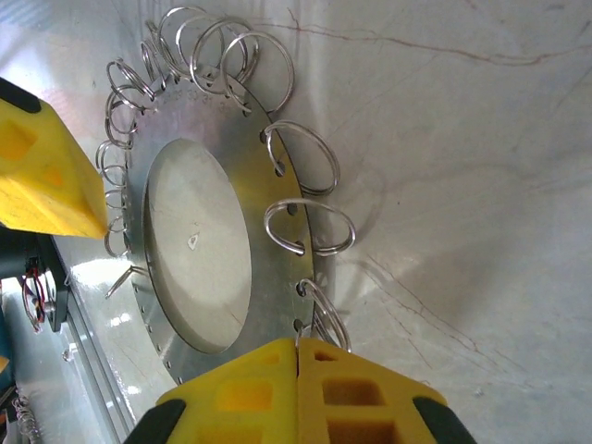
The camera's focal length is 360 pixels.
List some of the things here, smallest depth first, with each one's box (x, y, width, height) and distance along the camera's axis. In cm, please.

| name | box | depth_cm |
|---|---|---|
| silver metal ring | [264, 120, 76, 76] | 9.7 |
| silver metal ring | [298, 278, 54, 74] | 9.9 |
| silver metal ring | [264, 198, 92, 58] | 10.3 |
| silver metal ring | [220, 31, 75, 83] | 10.5 |
| silver metal ring | [189, 17, 70, 77] | 11.5 |
| metal ring plate | [124, 79, 190, 303] | 14.3 |
| silver metal ring | [154, 6, 51, 72] | 15.1 |
| silver metal ring | [141, 40, 25, 51] | 16.1 |
| silver metal ring | [106, 58, 49, 43] | 17.8 |

